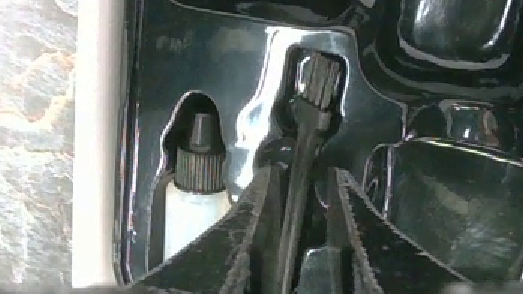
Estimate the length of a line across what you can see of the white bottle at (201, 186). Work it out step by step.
Real span ≈ 1.7 cm
Edge pixels: (168, 186), (224, 187)
Apparent span = sqrt((224 - 168)^2 + (187 - 186)^2) = 56 px
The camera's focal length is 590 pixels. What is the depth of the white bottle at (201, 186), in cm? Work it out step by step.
Distance = focal length * real span / apparent span = 590 * 1.7 / 56 = 17.9 cm
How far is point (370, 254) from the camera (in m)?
0.094
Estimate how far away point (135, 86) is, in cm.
16.2
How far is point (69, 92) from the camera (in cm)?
23.4
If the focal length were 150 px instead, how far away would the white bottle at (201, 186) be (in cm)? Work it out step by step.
Distance = focal length * real span / apparent span = 150 * 1.7 / 56 = 4.6 cm
